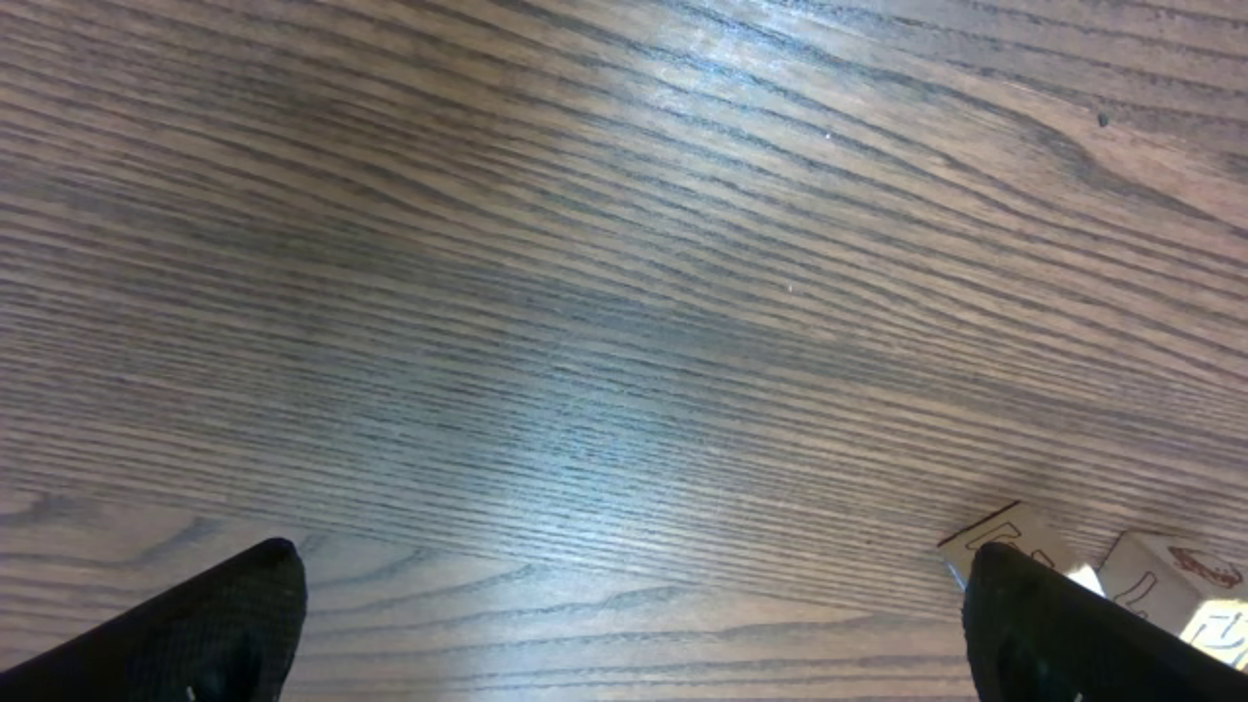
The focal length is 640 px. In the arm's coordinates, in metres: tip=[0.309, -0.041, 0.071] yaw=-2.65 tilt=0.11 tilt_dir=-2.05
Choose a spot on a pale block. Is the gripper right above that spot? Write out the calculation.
Pale block: at (1167, 578)
Going straight down, the gripper lands at: (597, 362)
Error right in the picture ≈ 0.176 m
Error up in the picture ≈ -0.069 m
Picture right, in the arm's axes = (cos(yaw), sin(yaw)) = (cos(-2.65), sin(-2.65)) = (-0.882, -0.472)
Picture up, in the arm's axes = (-sin(yaw), cos(yaw)) = (0.472, -0.882)
Move = error right * picture right + error up * picture up = 0.176 * (-0.882, -0.472) + (-0.069) * (0.472, -0.882) = (-0.188, -0.022) m
Goal = tip + move = (0.309, -0.041) + (-0.188, -0.022) = (0.121, -0.063) m
Length of the move = sqrt((-0.188)^2 + (-0.022)^2) = 0.189 m
Lined up (within 0.02 m)? 0.189 >= 0.02, so no
